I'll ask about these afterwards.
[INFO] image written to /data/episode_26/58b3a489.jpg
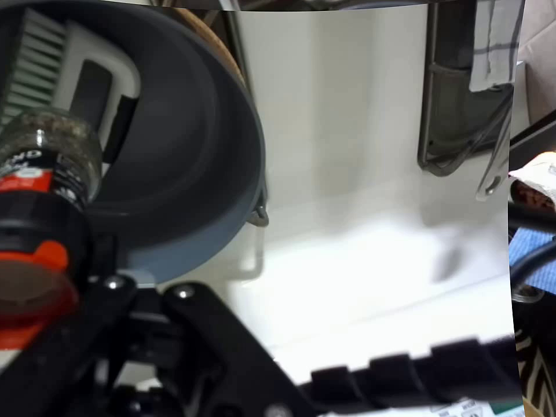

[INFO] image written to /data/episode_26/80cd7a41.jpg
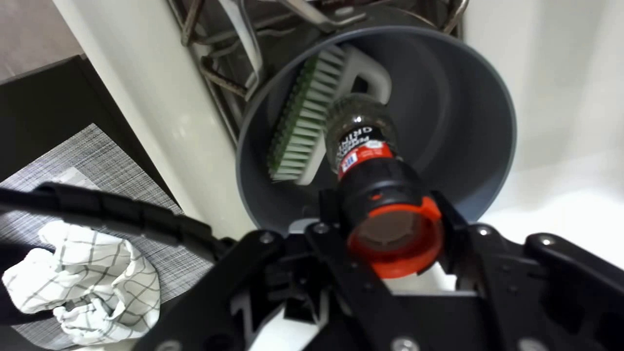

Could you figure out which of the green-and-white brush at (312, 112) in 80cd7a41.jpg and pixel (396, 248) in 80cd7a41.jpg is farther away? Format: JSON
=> {"answer": "green-and-white brush at (312, 112) in 80cd7a41.jpg"}
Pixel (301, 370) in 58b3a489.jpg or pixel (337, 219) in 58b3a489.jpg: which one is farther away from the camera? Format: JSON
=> {"answer": "pixel (301, 370) in 58b3a489.jpg"}
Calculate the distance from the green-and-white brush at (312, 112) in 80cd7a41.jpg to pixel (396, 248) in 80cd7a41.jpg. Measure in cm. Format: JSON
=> {"answer_cm": 12.6}
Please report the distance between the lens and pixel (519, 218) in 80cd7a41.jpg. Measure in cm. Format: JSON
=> {"answer_cm": 42.3}
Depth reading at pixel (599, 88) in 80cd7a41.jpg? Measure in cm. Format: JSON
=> {"answer_cm": 34.0}
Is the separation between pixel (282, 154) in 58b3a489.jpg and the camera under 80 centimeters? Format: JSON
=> {"answer": true}
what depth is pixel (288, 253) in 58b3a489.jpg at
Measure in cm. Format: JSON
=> {"answer_cm": 43.6}
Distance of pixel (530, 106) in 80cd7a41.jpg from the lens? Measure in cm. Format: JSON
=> {"answer_cm": 34.6}
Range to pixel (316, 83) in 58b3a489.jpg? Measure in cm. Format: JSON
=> {"answer_cm": 34.1}
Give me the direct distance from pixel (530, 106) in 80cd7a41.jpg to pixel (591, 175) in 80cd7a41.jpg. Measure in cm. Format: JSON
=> {"answer_cm": 12.9}
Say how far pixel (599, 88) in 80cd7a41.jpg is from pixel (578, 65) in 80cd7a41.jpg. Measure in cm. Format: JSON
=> {"answer_cm": 3.8}
